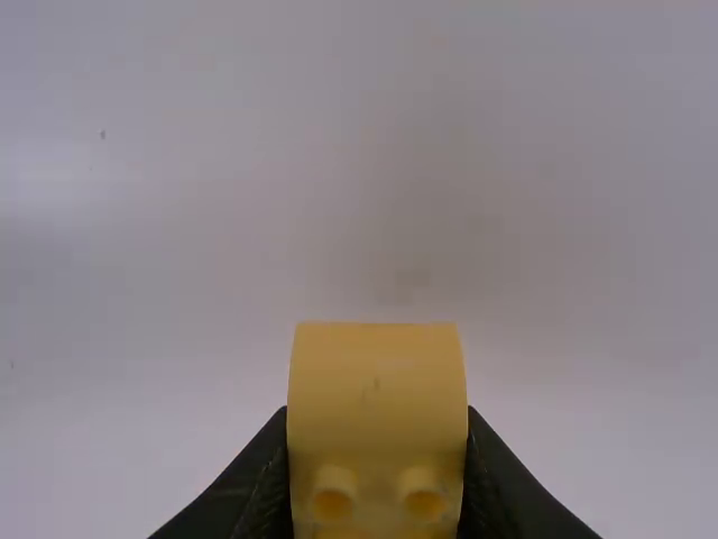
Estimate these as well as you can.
Distance from the yellow block near (377, 377) to the surface at (49, 147)? Report lengths in cm. Roughly is fine. Return JSON.
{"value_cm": 14}
Could you figure out which of the yellow block near (377, 377) and the surface at (232, 27) is farther away? Return JSON.
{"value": "surface at (232, 27)"}
Find the depth of the surface at (240, 458). Report lengths in cm. Roughly is fine. Return JSON.
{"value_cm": 7}
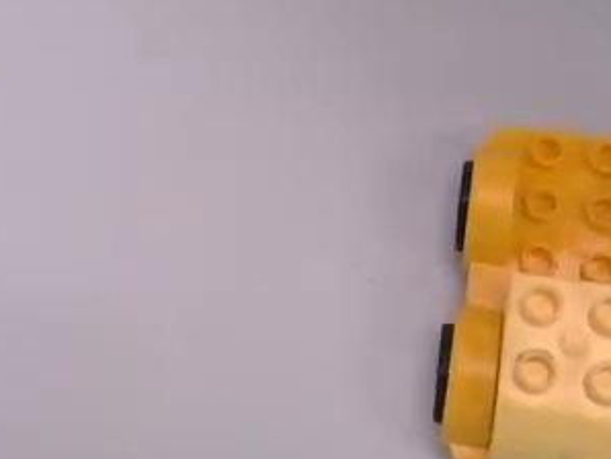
Distance from the car near (568, 314) to the surface at (136, 107)? Report lengths in cm. Roughly is fine. Return JSON.
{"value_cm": 16}
Could you figure out which of the surface at (218, 107) and the car near (568, 314) is farther away? Return JSON.
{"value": "surface at (218, 107)"}
Find the depth of the pale yellow block near (568, 376). Report lengths in cm. Roughly is fine. Return JSON.
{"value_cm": 19}
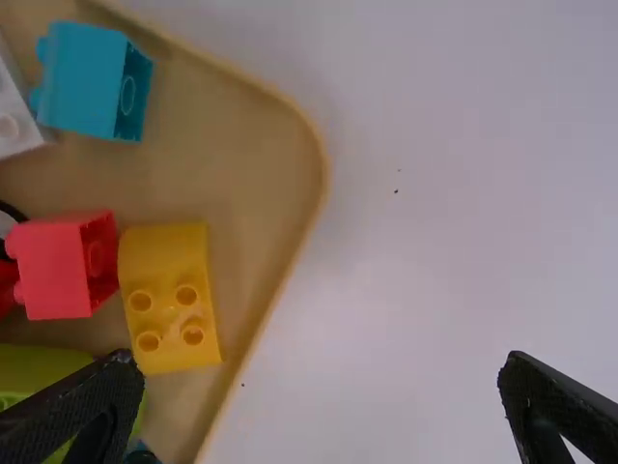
Distance from the yellow block near (169, 301) to the tray near (252, 156)? Report lengths in cm. Roughly is fine. Return JSON.
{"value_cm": 7}
Find the depth of the yellow block near (169, 301). Report lengths in cm. Roughly is fine. Return JSON.
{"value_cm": 14}
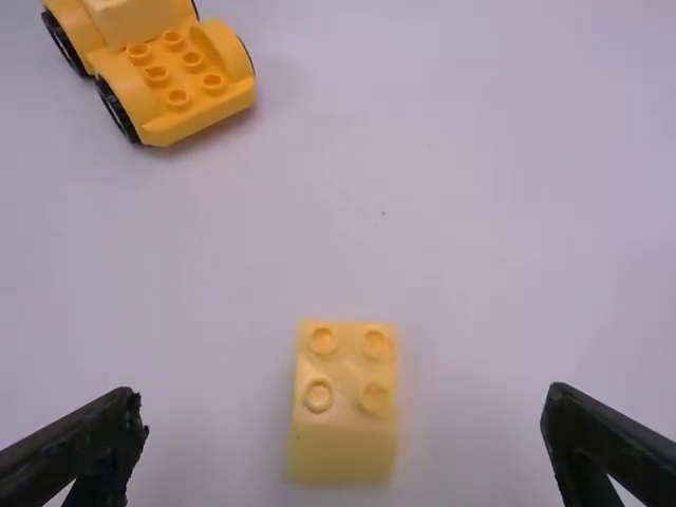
Distance from the small pale yellow plastic brick near (346, 400) to the surface at (92, 307)? Report lengths in cm. Roughly is fine. Return JSON.
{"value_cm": 10}
Find the depth of the small pale yellow plastic brick near (346, 400). Report lengths in cm. Roughly is fine. Return JSON.
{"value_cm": 12}
